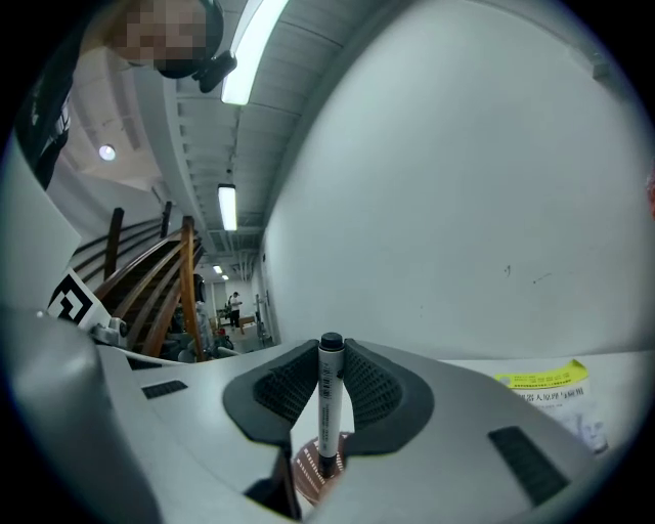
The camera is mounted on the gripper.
Operator: Along the viewing direction, how far away is the marker?
Robot: 0.09 meters
Operator: If you measured straight from the point at <294, 197> to the point at <303, 208> with a ruler, what would you get?
Robot: 0.27 meters
Operator: depth of the point at <290, 265>
Robot: 1.58 meters
